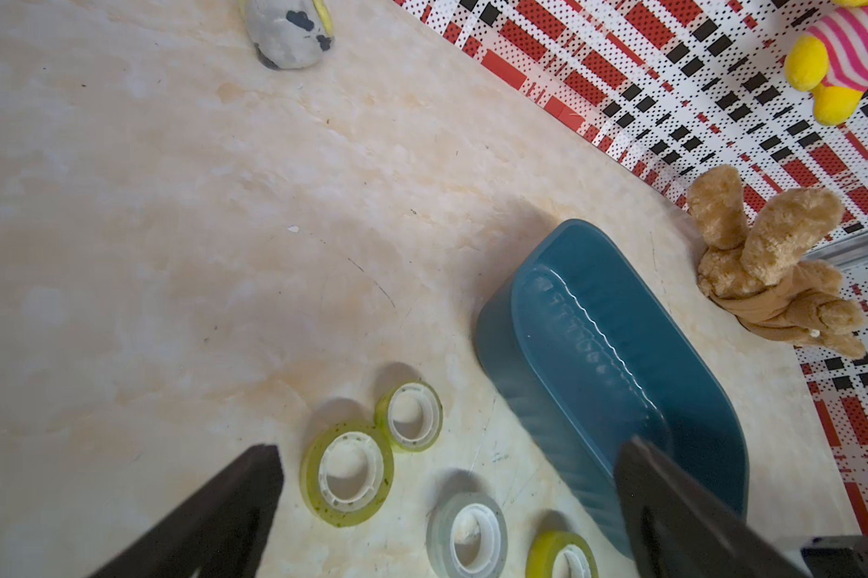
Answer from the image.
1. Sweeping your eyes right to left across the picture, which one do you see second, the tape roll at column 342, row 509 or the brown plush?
the tape roll
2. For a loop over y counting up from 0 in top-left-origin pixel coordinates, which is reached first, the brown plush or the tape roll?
the brown plush
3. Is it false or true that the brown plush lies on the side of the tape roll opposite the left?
true
